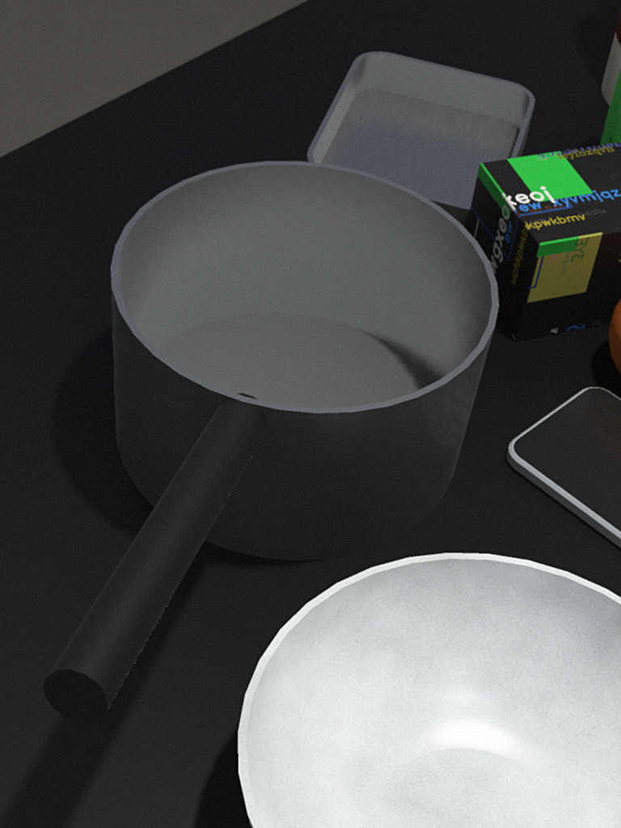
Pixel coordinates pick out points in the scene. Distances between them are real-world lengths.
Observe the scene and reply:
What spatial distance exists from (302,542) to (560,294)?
210mm

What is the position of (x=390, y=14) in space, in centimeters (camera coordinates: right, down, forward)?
(5.4, -26.6, 101.8)

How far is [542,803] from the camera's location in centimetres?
59.7

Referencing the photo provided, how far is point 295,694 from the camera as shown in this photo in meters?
0.588

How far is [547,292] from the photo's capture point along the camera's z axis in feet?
2.548

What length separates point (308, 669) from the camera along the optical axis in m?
0.594

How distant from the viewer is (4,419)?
2.366 feet

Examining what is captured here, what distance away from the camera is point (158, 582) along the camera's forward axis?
51.7cm

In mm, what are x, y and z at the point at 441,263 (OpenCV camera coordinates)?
(62, -71, 723)

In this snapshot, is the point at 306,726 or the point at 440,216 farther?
the point at 440,216

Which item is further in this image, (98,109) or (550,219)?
(98,109)

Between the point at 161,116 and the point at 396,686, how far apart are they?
42.8 centimetres

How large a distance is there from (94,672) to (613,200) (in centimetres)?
42.2

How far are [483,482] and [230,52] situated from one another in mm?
381

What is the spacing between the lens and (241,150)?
892 millimetres

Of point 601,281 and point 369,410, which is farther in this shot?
point 601,281

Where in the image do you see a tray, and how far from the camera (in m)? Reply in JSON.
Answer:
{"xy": [423, 126], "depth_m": 0.923}

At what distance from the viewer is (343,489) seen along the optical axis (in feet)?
2.119
